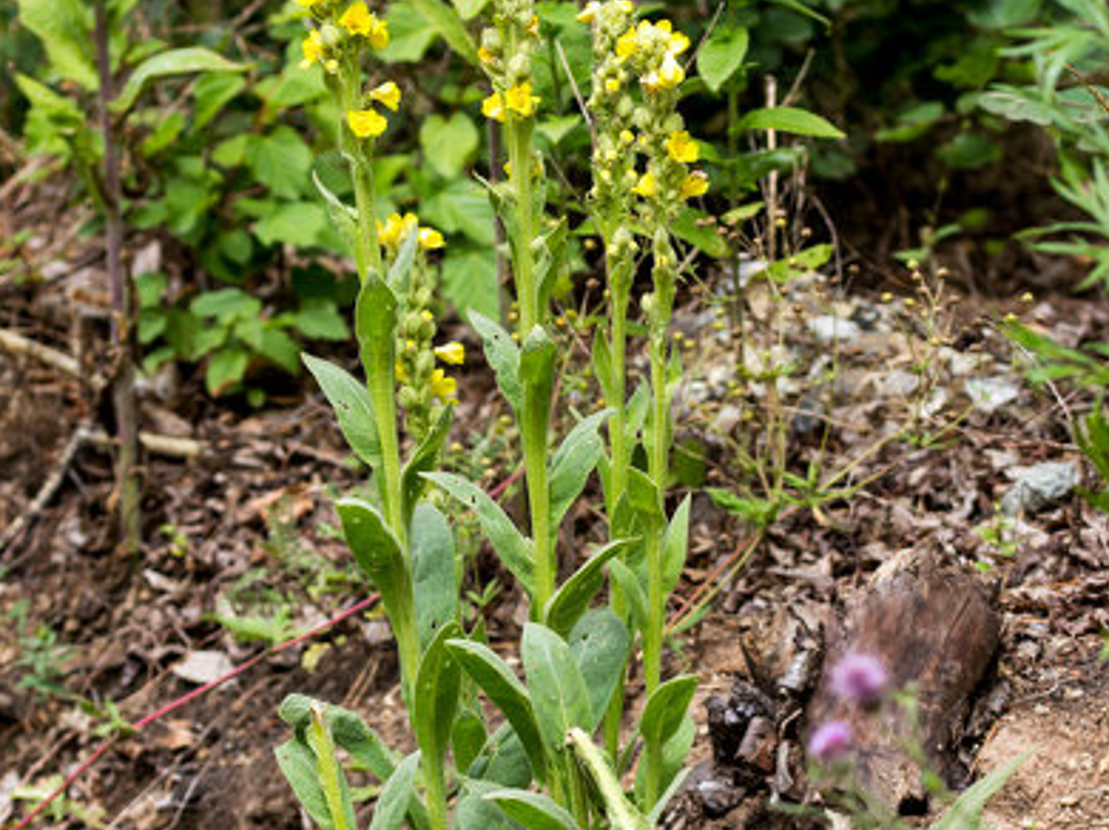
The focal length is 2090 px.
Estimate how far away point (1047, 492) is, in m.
3.305
